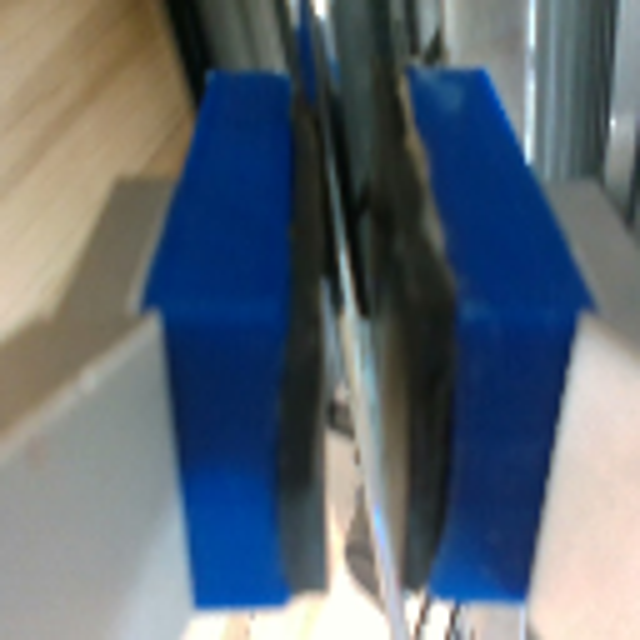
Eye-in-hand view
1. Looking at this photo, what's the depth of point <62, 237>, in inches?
Roughly 6.6 inches from the viewpoint.
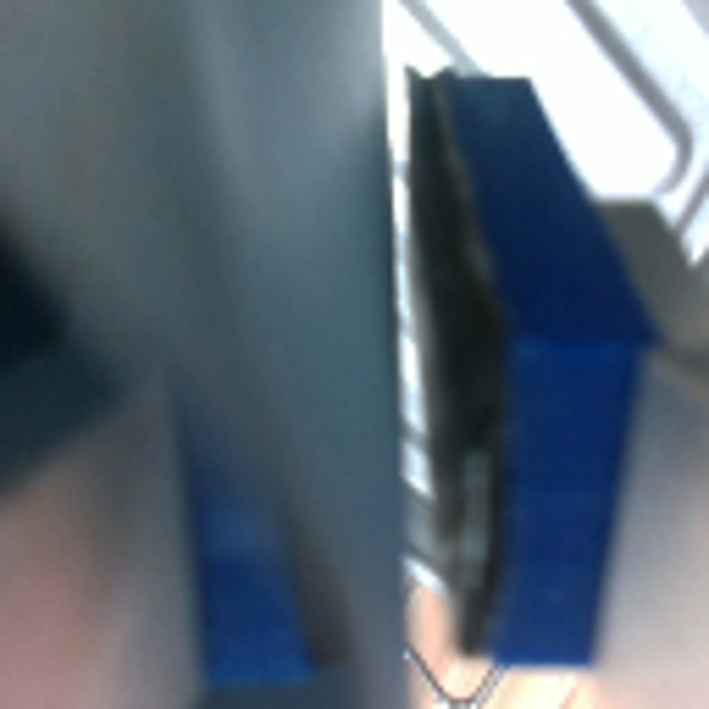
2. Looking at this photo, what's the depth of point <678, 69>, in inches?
Roughly 10.3 inches from the viewpoint.
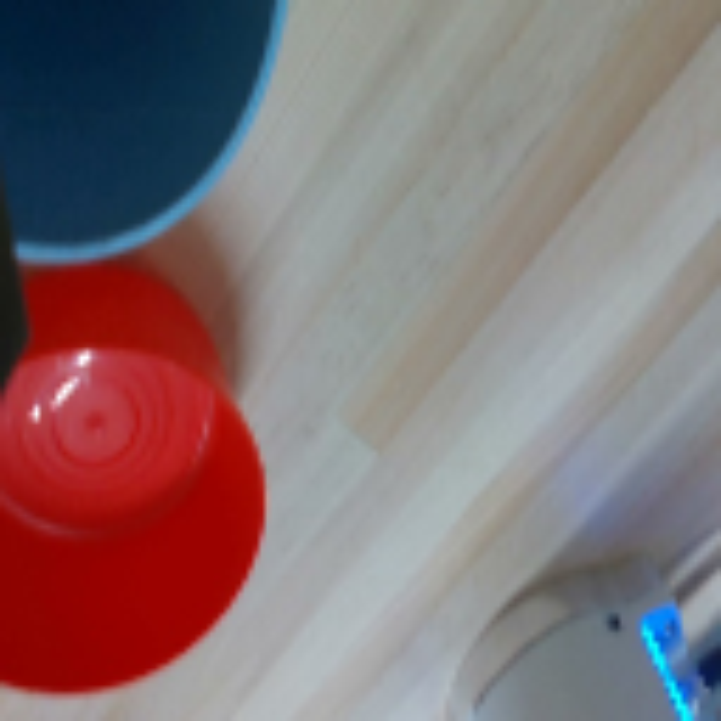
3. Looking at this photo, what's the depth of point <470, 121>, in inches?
Roughly 10.2 inches from the viewpoint.
